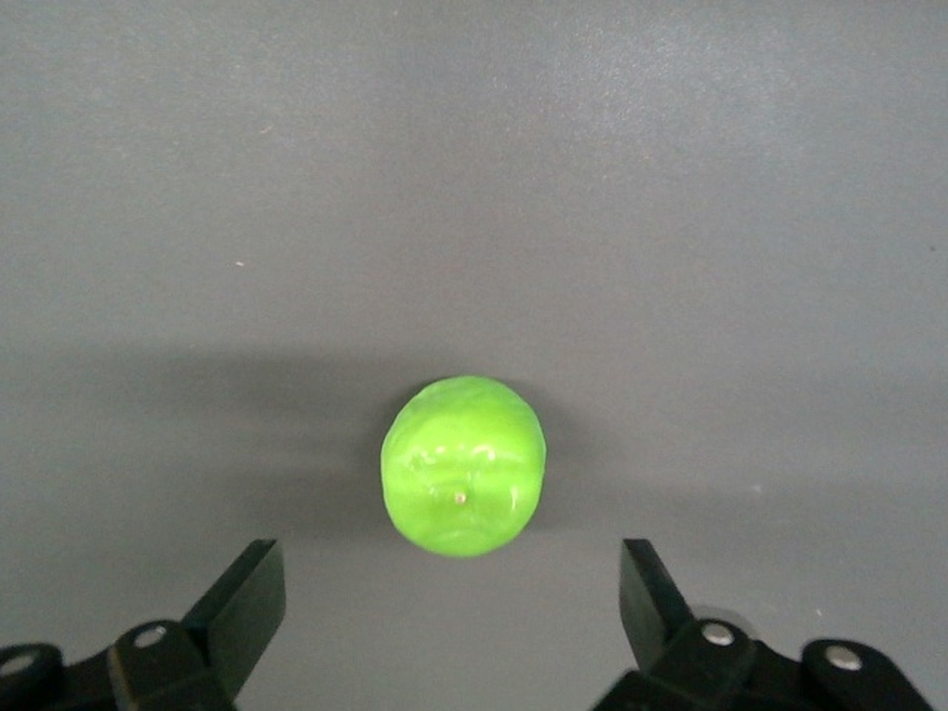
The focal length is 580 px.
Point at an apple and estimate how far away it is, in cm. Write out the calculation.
Location: (462, 462)
Edges: (463, 376), (463, 557)
Apparent size = 557 - 376 = 181 px
Actual size ~ 8.1 cm
Distance = focal length * actual size / apparent size = 580 * 8.1 / 181 = 26.0 cm
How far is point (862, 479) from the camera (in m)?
0.307
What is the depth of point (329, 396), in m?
0.297
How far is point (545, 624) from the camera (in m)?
0.326
